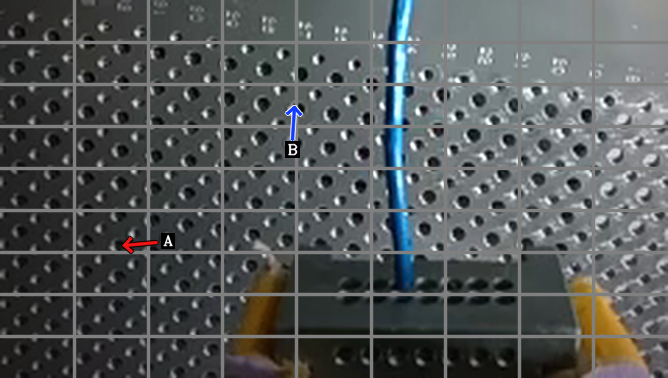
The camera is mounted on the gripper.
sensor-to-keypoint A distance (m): 0.523
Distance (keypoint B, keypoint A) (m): 0.137
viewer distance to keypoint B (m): 0.480
